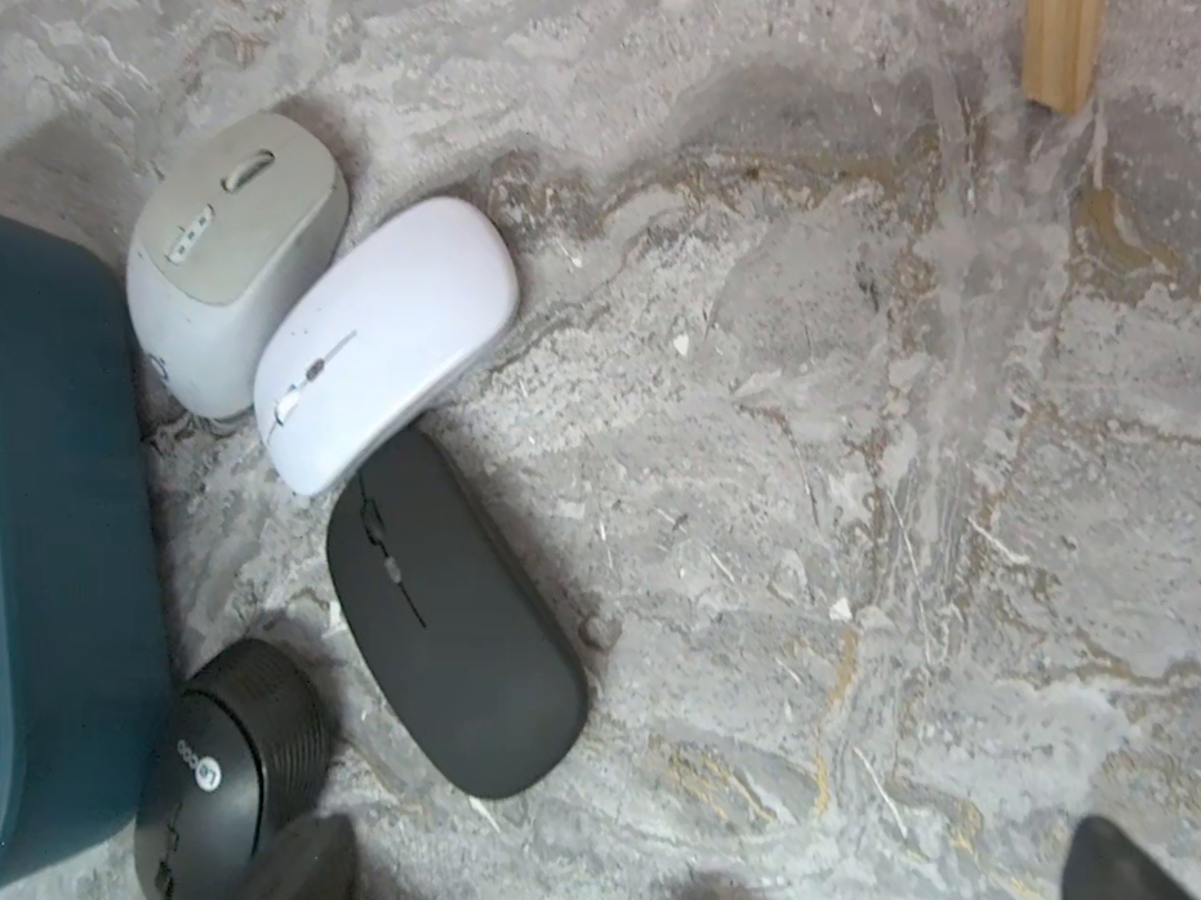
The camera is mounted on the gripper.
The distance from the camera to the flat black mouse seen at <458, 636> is 26 cm.
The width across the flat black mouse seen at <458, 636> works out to 6 cm.
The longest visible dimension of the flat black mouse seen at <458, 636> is 11 cm.
